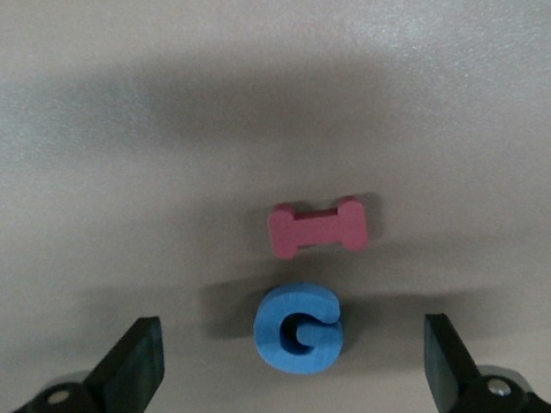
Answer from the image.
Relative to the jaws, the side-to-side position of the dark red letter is 1 centimetre to the right.
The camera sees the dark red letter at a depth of 15 centimetres.
